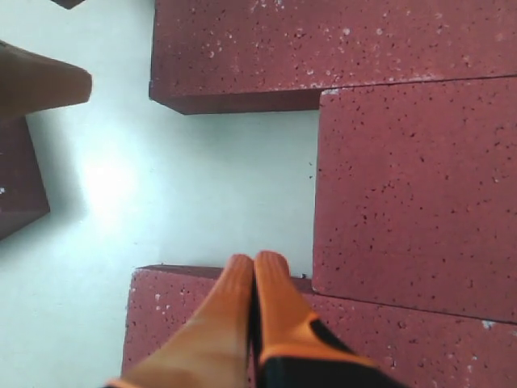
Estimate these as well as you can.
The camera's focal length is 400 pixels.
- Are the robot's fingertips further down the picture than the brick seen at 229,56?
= Yep.
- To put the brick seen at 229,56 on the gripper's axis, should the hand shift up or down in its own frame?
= Up.
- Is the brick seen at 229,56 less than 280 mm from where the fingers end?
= Yep.
